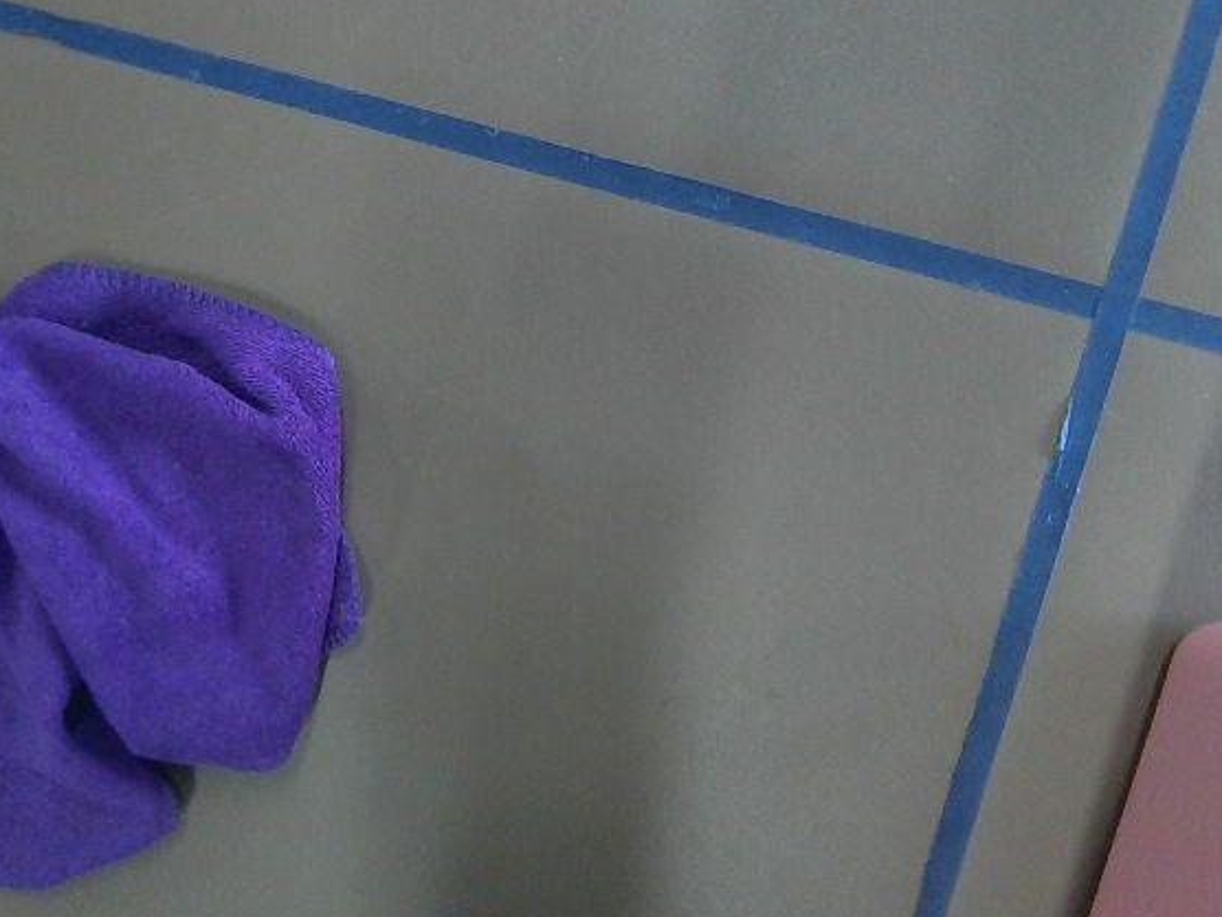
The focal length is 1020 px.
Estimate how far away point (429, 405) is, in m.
0.32
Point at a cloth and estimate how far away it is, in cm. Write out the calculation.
Location: (135, 588)
Edge pixels: (135, 275), (135, 852)
Size in pixels = 852 - 275 = 577 px
Actual size: about 18.2 cm
Distance = focal length * actual size / size in pixels = 1020 * 18.2 / 577 = 32.2 cm
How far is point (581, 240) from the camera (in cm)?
30.8
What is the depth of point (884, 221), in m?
0.30
